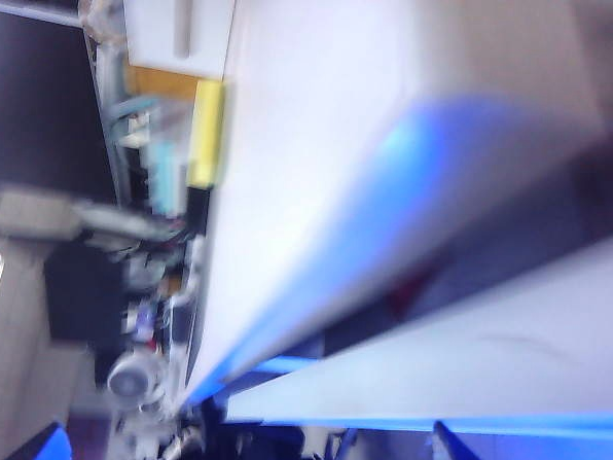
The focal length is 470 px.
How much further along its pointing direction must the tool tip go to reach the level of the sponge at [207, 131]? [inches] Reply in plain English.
Along where the gripper points, the separation between its tips and the sponge at [207, 131] is 17.0 inches.
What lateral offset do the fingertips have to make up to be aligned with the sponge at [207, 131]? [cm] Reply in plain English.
With respect to the gripper tips, the lateral displacement of the sponge at [207, 131] is 9.0 centimeters left.
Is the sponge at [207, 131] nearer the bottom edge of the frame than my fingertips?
No.
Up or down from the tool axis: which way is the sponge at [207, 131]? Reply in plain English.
In the tool frame, the vertical direction toward the sponge at [207, 131] is down.
